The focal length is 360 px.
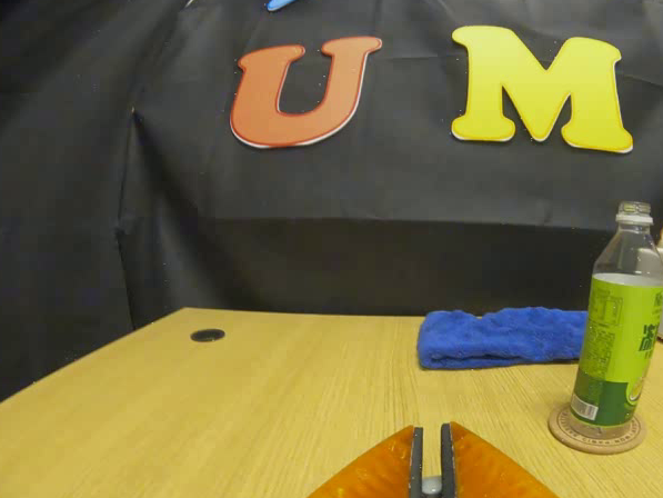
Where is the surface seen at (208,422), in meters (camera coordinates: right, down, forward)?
(-0.117, 0.160, 0.261)

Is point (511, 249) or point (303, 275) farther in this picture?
point (303, 275)

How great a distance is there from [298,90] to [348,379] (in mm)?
602

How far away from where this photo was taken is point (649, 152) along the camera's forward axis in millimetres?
433

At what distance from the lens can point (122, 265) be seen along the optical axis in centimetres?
70.3

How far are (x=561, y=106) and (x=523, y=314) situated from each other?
1.420 feet

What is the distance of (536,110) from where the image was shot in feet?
1.666

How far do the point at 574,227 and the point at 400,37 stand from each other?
54.4 centimetres

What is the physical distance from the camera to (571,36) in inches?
18.89

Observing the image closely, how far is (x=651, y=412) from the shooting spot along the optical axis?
0.186 metres

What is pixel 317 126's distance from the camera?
62.9cm

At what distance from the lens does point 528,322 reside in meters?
0.403

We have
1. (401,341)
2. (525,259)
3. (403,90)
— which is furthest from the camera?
(403,90)

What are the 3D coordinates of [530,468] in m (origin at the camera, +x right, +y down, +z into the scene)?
(0.125, 0.169, 0.168)

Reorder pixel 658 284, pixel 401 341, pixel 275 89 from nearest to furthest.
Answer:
pixel 658 284, pixel 401 341, pixel 275 89

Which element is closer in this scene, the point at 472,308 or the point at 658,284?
the point at 658,284

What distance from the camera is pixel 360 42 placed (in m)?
0.627

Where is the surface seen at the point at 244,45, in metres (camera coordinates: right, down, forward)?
(-0.245, -0.548, 0.706)

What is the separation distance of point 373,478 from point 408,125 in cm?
60.1

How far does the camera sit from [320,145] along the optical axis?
622 millimetres

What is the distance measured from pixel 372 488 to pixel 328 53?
781mm

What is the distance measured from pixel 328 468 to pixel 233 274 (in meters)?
0.515

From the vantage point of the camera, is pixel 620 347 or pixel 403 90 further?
pixel 403 90
